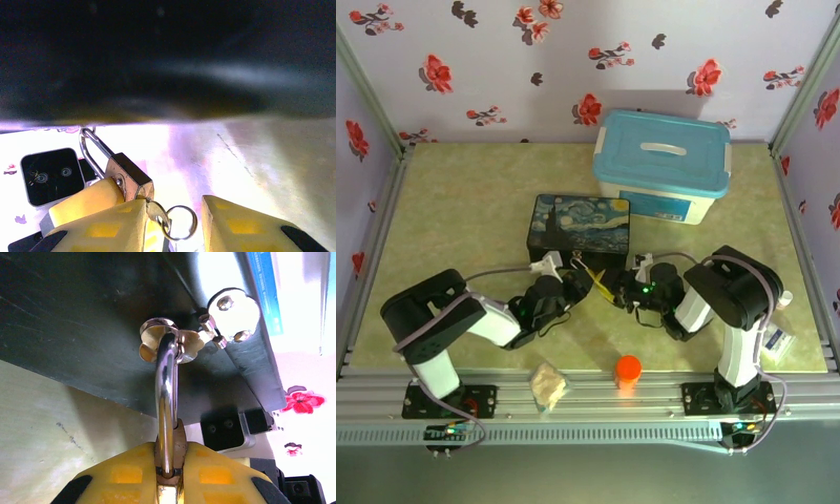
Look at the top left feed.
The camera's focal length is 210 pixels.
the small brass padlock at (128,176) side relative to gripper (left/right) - left
